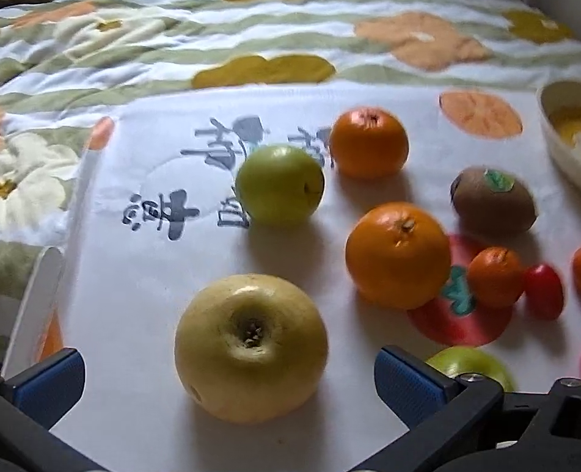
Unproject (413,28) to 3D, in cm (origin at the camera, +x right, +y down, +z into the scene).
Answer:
(27.8, -44.9, 89.8)

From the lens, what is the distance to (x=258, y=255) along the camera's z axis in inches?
11.17

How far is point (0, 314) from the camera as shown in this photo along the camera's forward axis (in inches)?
19.65

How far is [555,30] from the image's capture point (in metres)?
0.92

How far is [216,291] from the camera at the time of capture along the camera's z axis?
0.648 feet

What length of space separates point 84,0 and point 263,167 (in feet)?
3.58

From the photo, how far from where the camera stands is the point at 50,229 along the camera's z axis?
0.54 m

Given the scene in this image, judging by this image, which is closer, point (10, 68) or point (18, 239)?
point (18, 239)

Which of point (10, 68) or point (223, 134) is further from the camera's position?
point (10, 68)

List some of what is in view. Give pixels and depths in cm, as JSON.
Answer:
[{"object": "yellow apple", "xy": [251, 347], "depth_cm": 18.4}, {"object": "tablecloth", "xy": [141, 289], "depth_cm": 26.5}]

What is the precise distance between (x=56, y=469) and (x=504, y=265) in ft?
0.81

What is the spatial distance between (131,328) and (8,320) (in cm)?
37.6

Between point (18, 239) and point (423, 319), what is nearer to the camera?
point (423, 319)

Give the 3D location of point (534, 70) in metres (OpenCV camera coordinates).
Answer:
(0.521, -0.343, 0.811)

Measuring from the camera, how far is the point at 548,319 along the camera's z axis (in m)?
0.25

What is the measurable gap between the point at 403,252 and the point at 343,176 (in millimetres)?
114

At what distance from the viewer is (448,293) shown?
0.869 ft

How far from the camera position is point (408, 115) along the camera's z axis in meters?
0.38
